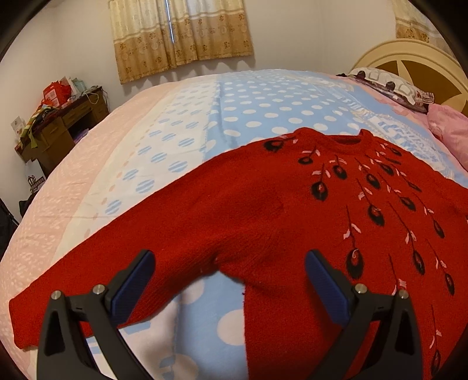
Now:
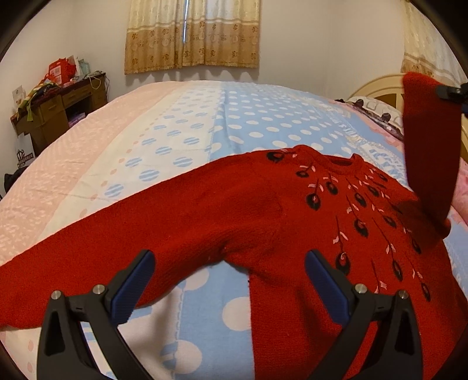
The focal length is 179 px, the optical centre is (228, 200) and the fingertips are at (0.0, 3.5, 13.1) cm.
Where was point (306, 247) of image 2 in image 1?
[312, 247]
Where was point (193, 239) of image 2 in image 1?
[186, 250]
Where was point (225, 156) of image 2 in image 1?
[220, 153]
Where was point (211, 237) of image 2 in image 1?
[203, 246]
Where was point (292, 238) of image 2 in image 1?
[295, 237]
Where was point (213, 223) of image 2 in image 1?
[207, 231]
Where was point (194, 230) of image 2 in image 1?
[188, 240]
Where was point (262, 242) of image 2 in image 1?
[259, 247]
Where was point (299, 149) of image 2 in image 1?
[299, 133]
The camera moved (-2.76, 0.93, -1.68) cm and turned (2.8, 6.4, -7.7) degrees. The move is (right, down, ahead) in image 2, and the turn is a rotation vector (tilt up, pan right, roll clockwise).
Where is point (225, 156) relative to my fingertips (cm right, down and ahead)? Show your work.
Match in image 1: (220, 153)
Lens distortion: small
With the camera's turn undone = (220, 153) rotated by (-2.8, -6.4, 7.7) degrees = (206, 160)
Shift in x = 206 - 225 = -19 px
Pixels from centre = 206 - 228 = -22 px
Depth = (focal length × move right - pixels from centre × move ahead) / shift = (179 × (-2.76) - (-22) × (-1.68)) / (-19) = (-494.04 - 36.96) / (-19) = -531 / (-19) = 27.9 cm
Right of the camera = (x - centre x) × depth / focal length = (225 - 228) × 27.9 / 179 = -0.5 cm
Down from the camera = (y - centre y) × depth / focal length = (156 - 200) × 27.9 / 179 = -6.9 cm
From the fingertips = (right, down, depth) - fingertips = (-0.5, -6.9, 27.9) - (0.0, 3.5, 13.1) = (-0.5, -10.4, 14.8) cm
Is that point where the fingertips would close? no
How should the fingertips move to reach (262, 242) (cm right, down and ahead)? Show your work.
Match in image 1: (259, 247)
Lens distortion: small
With the camera's turn undone = (259, 247) rotated by (-2.8, -6.4, 7.7) degrees = (232, 258)
Shift in x = 232 - 262 = -30 px
Pixels from centre = 232 - 228 = 4 px
Depth = (focal length × move right - pixels from centre × move ahead) / shift = (179 × (-2.76) - 4 × (-1.68)) / (-30) = (-494.04 - (-6.72)) / (-30) = -487.32 / (-30) = 16.2 cm
Right of the camera = (x - centre x) × depth / focal length = (262 - 228) × 16.2 / 179 = 3.1 cm
Down from the camera = (y - centre y) × depth / focal length = (242 - 200) × 16.2 / 179 = 3.8 cm
From the fingertips = (right, down, depth) - fingertips = (3.1, 3.8, 16.2) - (0.0, 3.5, 13.1) = (3.1, 0.3, 3.1) cm
Is that point where the fingertips would close? no
